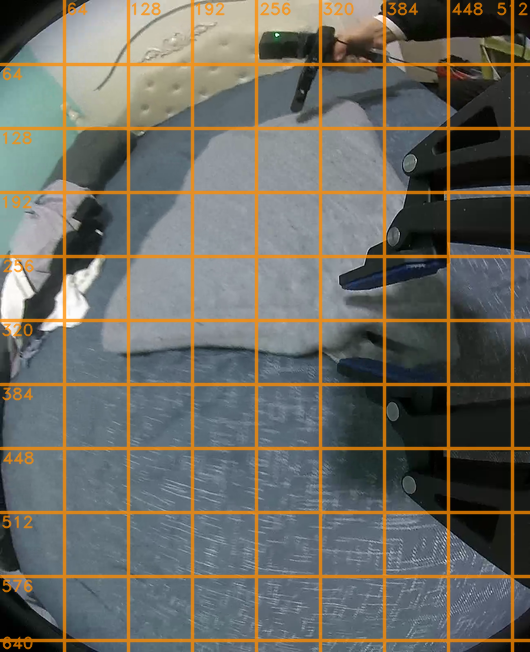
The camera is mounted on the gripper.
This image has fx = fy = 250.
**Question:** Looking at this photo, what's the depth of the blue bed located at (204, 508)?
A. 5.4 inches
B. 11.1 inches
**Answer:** A. 5.4 inches

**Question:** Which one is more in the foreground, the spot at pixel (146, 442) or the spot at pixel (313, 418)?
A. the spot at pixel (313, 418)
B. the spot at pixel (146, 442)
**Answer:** A. the spot at pixel (313, 418)

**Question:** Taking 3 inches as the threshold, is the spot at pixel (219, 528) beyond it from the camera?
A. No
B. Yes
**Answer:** B. Yes

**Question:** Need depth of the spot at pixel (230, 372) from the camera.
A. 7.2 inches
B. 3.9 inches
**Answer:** A. 7.2 inches

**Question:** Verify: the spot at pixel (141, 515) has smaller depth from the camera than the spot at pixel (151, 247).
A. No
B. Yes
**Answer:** B. Yes

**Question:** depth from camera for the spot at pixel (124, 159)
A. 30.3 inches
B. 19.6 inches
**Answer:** A. 30.3 inches

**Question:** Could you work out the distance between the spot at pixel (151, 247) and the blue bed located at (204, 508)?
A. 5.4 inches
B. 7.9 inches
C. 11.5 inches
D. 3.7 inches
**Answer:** C. 11.5 inches

